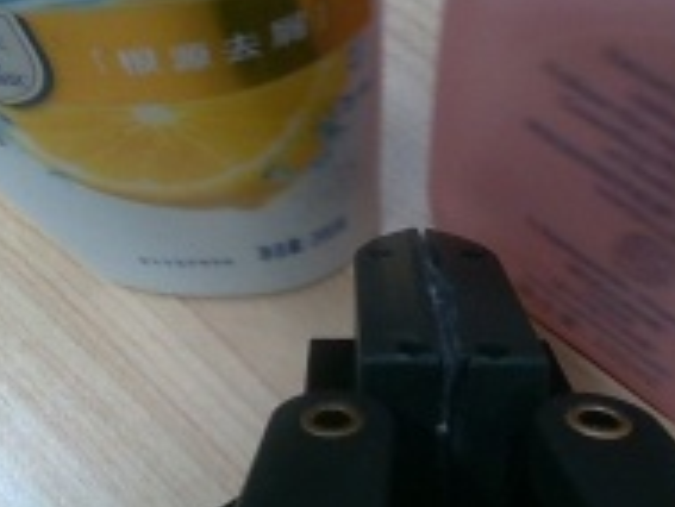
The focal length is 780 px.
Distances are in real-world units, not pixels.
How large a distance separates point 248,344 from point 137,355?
1.8cm

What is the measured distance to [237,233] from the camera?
106mm

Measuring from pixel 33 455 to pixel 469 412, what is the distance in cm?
7.3

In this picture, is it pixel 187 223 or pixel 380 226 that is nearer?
pixel 187 223

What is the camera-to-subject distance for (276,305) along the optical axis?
126mm

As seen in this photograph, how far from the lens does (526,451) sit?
74 mm

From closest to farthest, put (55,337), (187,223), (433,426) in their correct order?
(433,426)
(187,223)
(55,337)

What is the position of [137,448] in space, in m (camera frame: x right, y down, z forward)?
(-0.030, 0.029, 0.117)

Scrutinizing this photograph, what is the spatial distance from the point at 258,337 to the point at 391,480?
2.36 inches

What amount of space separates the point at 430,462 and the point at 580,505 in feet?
0.063

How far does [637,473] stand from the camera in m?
0.065

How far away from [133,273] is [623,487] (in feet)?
0.261

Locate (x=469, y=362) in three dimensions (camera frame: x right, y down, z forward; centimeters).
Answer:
(1.3, 1.1, 7.7)

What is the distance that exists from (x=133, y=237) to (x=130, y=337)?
0.080 feet

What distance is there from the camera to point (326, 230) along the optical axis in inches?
3.70

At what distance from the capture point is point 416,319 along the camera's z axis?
0.275 feet

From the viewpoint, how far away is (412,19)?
149 mm

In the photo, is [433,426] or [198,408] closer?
[433,426]

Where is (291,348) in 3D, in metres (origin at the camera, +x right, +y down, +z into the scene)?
(-0.007, 0.015, 0.123)

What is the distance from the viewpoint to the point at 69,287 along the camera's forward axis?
0.421 ft

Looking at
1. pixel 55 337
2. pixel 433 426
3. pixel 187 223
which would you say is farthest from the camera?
pixel 55 337

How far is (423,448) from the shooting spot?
0.078 m
